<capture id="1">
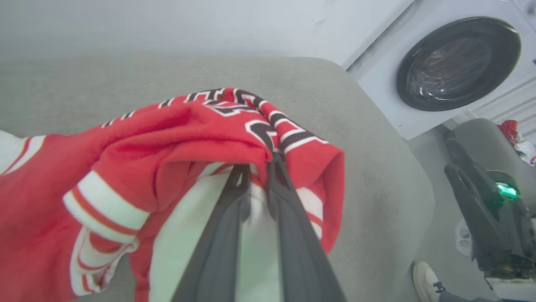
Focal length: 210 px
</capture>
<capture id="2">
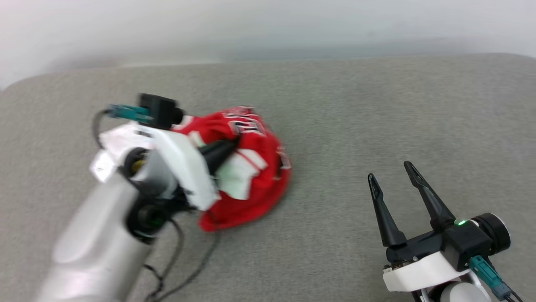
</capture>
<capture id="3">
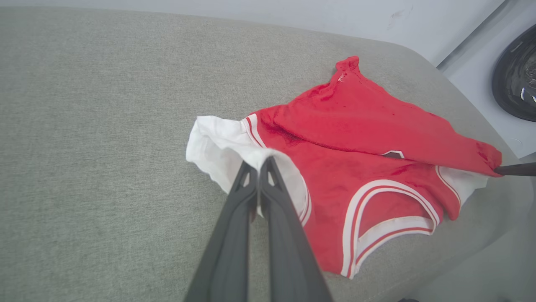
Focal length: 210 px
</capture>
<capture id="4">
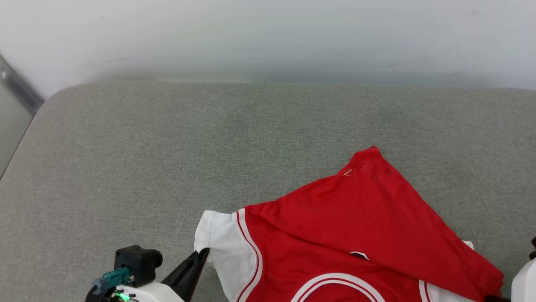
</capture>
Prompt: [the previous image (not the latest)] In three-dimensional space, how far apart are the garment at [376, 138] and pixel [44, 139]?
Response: 37.3 centimetres

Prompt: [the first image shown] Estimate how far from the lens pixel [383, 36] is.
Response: 93.0 centimetres

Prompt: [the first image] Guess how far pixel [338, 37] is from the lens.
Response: 74.7 centimetres

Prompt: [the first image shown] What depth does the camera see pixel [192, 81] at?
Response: 31.4 centimetres

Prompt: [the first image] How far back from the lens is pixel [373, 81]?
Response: 97.6 centimetres

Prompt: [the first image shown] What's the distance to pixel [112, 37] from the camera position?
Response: 40.4 centimetres

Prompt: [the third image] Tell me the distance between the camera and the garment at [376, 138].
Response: 27.6 centimetres

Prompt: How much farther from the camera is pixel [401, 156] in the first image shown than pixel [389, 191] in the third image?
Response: 25.8 centimetres

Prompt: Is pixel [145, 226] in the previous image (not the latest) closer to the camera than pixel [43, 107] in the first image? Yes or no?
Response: Yes

